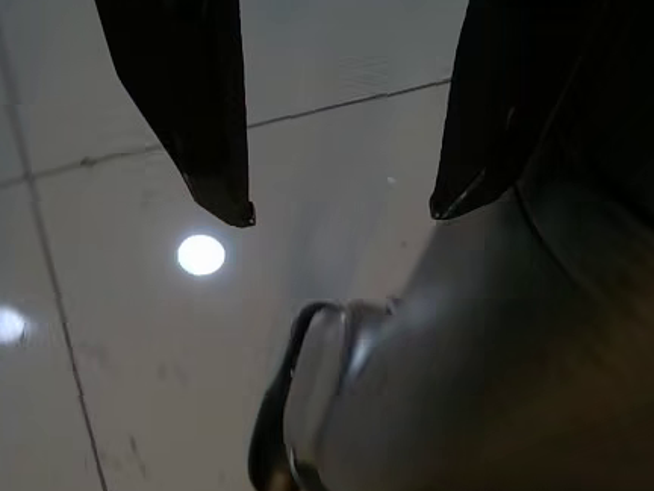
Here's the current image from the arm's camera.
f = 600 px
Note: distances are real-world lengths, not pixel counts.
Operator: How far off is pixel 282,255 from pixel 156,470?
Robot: 25.4 centimeters.
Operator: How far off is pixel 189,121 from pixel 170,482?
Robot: 56.8 centimeters.
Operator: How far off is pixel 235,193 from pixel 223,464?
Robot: 55.0 centimeters.
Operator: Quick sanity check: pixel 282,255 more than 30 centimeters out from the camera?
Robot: Yes.
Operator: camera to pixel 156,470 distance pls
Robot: 57.2 centimeters.
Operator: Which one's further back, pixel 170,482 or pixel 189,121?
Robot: Pixel 170,482.
